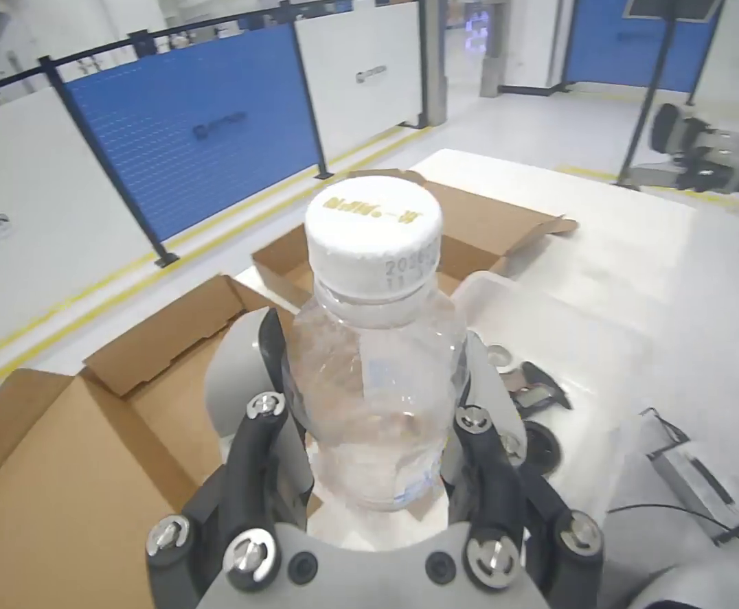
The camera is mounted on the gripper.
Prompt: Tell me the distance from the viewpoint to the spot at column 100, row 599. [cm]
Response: 22.7 cm

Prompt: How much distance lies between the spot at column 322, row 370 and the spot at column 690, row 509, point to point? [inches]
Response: 51.1 in

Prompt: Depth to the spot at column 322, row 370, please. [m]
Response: 0.096 m

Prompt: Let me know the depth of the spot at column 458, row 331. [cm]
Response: 10.7 cm

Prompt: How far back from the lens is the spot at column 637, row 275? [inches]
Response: 19.8 in

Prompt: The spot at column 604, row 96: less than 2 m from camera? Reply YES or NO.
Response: NO

